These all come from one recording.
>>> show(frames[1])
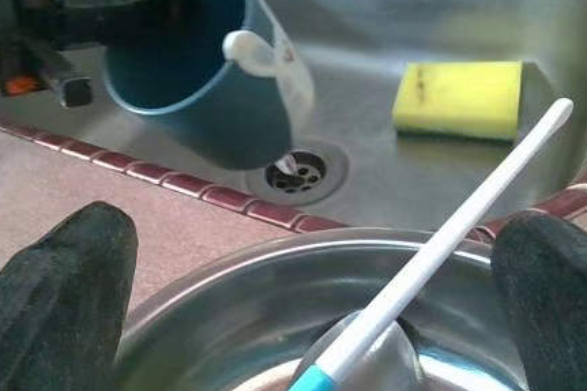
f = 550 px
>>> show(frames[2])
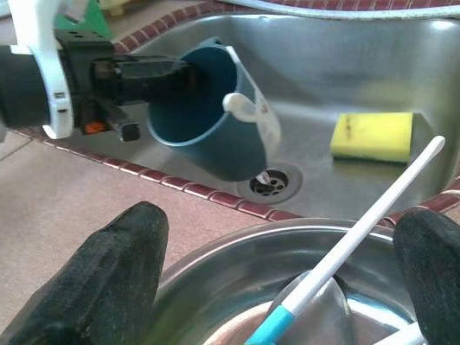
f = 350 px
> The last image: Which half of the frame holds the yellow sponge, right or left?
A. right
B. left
A.
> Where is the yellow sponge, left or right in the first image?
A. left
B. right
B.
